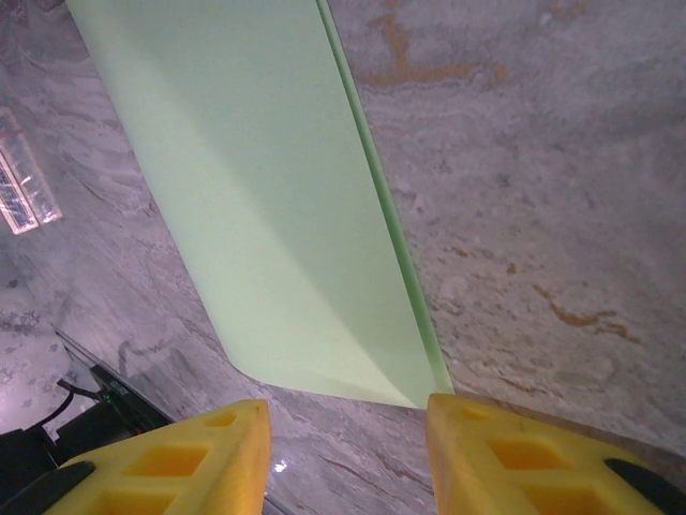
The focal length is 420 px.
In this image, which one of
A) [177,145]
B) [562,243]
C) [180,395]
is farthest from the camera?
[180,395]

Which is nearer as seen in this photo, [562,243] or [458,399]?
[562,243]

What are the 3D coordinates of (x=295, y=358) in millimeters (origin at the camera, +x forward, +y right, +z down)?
(139, -16, 34)

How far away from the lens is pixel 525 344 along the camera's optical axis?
7.6cm

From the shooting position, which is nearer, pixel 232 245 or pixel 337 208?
pixel 337 208

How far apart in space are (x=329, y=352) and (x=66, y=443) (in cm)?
40.1

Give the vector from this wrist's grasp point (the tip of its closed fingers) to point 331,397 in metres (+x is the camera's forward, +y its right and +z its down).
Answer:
(0.043, -0.005, 0.010)

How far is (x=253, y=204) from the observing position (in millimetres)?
113

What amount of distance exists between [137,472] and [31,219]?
34.2 cm

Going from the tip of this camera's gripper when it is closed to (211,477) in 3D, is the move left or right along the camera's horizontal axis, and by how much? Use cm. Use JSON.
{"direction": "left", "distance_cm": 2.0}

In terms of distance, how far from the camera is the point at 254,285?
0.134m

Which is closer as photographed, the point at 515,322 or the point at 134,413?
the point at 515,322

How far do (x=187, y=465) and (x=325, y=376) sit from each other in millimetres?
62

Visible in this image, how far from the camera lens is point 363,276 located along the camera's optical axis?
0.318 ft

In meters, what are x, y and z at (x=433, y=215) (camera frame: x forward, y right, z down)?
(0.076, 0.016, -0.008)

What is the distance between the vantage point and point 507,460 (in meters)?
0.072

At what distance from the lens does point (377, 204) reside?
8.4 centimetres

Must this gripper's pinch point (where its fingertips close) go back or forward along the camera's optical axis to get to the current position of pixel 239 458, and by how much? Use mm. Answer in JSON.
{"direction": "back", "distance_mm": 23}

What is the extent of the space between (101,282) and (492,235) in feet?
0.937

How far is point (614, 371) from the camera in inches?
2.63

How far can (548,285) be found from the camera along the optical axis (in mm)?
68

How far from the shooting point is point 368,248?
0.092 m

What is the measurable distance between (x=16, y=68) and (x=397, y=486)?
241 mm

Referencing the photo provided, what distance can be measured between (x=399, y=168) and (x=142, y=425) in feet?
1.426

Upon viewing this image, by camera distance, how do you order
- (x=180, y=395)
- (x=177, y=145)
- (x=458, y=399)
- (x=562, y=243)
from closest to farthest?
(x=562, y=243) < (x=458, y=399) < (x=177, y=145) < (x=180, y=395)

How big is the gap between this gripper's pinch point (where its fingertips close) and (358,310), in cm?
2.5

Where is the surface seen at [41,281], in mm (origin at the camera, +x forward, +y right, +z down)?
(487, -356, 28)
